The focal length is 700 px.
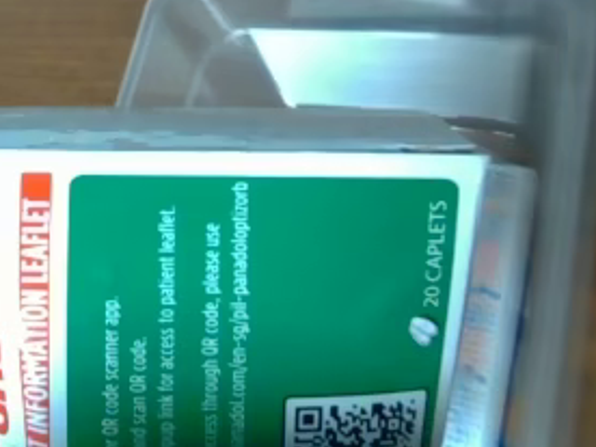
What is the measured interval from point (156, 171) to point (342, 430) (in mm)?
31

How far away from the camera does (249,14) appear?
23.4 cm

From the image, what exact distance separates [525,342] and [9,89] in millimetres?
280

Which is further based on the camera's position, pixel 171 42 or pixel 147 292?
pixel 171 42

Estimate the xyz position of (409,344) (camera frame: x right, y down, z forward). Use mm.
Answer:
(10, 11, 67)

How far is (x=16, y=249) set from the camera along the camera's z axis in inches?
2.35

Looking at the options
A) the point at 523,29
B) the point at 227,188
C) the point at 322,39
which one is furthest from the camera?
the point at 322,39

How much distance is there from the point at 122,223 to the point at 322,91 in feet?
0.653

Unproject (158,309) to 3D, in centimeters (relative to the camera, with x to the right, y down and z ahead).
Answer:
(-1.3, 0.8, 6.3)

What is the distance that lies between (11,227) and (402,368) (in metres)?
0.038

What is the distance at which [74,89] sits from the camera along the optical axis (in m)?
0.340

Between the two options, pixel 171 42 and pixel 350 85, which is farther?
pixel 350 85

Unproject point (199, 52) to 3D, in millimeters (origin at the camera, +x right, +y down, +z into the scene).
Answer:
(-33, -57, 234)

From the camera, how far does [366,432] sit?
69mm

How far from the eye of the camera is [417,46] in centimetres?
23.7

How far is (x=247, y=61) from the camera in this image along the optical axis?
24.8cm

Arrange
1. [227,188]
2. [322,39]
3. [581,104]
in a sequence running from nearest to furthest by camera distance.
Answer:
1. [227,188]
2. [581,104]
3. [322,39]

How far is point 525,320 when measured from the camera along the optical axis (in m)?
0.201

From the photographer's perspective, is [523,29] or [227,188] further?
[523,29]

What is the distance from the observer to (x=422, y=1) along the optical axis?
0.706ft

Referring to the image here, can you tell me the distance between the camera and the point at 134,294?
2.46 inches

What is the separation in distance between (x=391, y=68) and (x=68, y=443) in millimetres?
200
